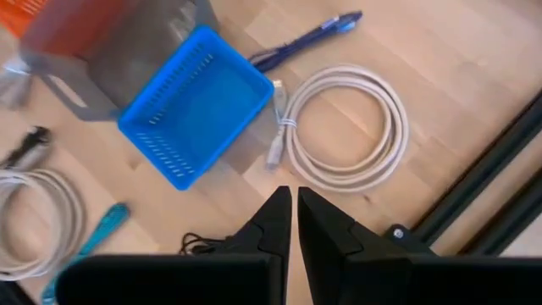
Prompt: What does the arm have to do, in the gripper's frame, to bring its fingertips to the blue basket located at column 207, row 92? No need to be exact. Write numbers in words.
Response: ninety-one millimetres left; two millimetres up; two hundred sixty-three millimetres forward

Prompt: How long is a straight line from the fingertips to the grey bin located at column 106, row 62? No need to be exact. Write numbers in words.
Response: three hundred eighty-four millimetres

